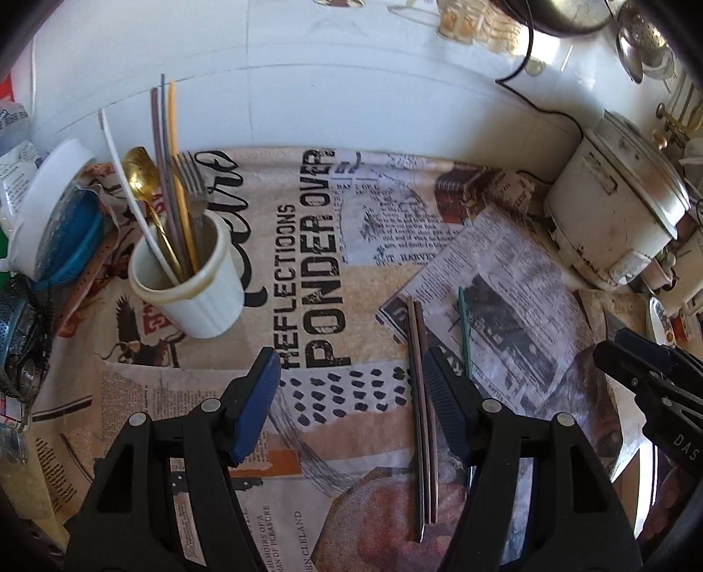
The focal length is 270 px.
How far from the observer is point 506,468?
4.8 cm

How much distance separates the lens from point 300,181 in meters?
0.361

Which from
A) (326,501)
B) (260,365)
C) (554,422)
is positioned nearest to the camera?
(554,422)

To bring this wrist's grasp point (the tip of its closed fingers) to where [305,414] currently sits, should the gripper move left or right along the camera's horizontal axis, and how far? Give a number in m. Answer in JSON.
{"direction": "left", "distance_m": 0.040}

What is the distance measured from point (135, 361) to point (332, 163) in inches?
13.20

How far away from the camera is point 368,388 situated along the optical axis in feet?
0.760

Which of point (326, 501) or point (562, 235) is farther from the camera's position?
point (562, 235)

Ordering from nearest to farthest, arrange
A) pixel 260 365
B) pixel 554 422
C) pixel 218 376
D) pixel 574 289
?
pixel 554 422 → pixel 260 365 → pixel 218 376 → pixel 574 289

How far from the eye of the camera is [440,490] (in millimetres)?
184

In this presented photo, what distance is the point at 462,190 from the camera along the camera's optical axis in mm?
415

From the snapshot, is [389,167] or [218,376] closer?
[218,376]

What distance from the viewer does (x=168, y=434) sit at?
61 millimetres

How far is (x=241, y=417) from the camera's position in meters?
0.072

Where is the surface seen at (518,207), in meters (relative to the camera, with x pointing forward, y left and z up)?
(0.379, -0.279, 0.127)

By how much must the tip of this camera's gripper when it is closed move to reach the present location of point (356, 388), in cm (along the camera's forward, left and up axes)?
(10.0, -0.4, -6.0)

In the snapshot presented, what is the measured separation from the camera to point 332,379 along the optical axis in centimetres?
23.2

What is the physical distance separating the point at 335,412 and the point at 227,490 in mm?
184

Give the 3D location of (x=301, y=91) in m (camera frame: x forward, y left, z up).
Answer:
(0.264, 0.062, 0.234)

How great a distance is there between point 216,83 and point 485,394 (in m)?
0.464

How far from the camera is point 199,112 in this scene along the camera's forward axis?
0.251 m

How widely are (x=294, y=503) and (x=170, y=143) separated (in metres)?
0.315

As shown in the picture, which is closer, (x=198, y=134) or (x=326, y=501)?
(x=326, y=501)

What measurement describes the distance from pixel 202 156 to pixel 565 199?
55.6 cm

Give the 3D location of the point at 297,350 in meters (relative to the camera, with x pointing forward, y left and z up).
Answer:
(0.242, 0.051, -0.062)

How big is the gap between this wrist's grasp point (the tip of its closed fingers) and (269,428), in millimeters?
133

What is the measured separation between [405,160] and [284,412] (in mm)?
340

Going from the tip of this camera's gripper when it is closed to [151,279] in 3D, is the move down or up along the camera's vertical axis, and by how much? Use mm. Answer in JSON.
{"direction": "up", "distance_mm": 38}
